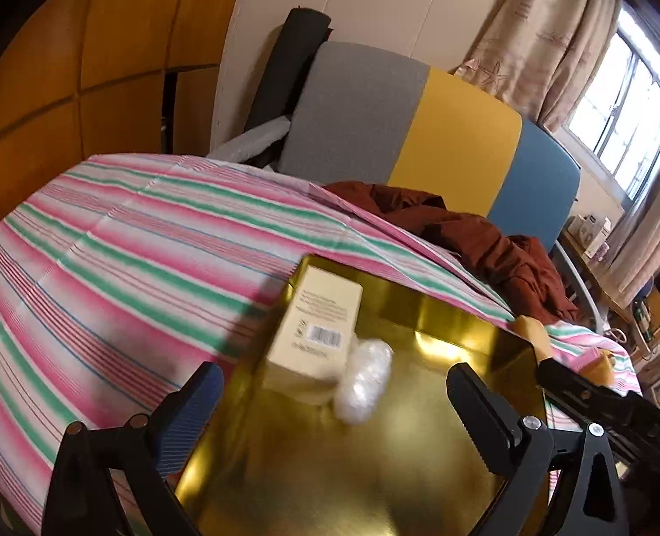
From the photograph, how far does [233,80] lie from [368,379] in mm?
1333

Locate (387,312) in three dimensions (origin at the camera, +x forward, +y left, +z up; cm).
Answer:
(26.6, -5.8, -4.4)

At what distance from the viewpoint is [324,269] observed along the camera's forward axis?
9.71 inches

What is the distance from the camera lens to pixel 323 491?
0.471ft

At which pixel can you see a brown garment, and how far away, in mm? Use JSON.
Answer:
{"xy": [467, 241], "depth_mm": 400}

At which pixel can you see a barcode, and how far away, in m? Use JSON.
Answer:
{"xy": [324, 337], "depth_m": 0.183}

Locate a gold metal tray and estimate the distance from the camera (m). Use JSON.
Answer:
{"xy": [445, 329], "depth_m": 0.261}

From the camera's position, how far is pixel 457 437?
19.3cm

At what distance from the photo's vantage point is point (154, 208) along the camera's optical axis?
0.322 meters

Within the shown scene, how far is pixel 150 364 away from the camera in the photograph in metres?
0.179

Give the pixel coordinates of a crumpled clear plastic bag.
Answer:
(362, 381)

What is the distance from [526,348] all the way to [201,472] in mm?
327

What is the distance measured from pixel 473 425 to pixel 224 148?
0.648m

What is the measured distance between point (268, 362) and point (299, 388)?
32 mm

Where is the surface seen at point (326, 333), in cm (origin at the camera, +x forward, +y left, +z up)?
(18.6, 0.3, -4.6)

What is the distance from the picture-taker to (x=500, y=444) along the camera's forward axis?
0.057m

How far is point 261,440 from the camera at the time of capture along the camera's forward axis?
16.2cm

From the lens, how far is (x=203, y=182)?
389 millimetres

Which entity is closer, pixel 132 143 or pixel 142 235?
pixel 142 235

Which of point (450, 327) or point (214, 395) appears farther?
point (450, 327)

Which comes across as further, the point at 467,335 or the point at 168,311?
the point at 467,335
